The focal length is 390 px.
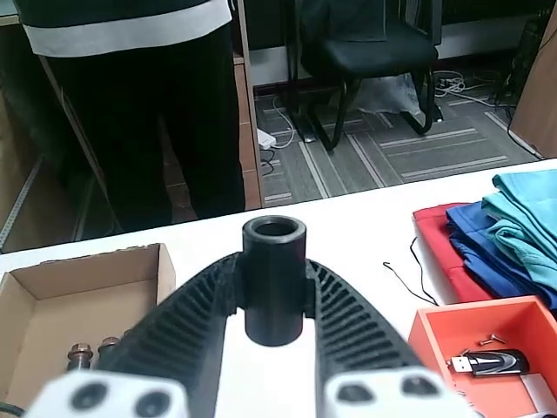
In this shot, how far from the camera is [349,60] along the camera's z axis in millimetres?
1415

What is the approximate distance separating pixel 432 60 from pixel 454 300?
1.31 metres

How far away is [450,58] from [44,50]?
184.3 cm

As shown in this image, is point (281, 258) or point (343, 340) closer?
point (343, 340)

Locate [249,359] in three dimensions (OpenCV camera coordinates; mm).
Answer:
(-33, 132, 347)

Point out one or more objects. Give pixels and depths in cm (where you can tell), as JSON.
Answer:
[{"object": "orange tray", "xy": [435, 335]}, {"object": "matt black sleeve", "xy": [272, 261], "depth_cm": 12.7}]

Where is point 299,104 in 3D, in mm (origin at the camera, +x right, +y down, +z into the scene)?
(63, -500, 1864)

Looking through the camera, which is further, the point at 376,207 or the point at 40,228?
the point at 40,228

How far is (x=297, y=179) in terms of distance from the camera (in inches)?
60.34

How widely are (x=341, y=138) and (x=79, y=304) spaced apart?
143.6cm

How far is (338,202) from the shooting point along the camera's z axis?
0.48 metres

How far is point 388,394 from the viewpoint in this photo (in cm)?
7.4

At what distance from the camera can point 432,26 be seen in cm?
147.1

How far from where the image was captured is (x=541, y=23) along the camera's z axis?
1.62 metres

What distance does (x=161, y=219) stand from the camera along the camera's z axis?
106.5 cm

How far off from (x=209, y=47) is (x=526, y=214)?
0.63 metres

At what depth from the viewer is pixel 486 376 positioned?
1.036 feet

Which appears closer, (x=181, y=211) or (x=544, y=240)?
(x=544, y=240)
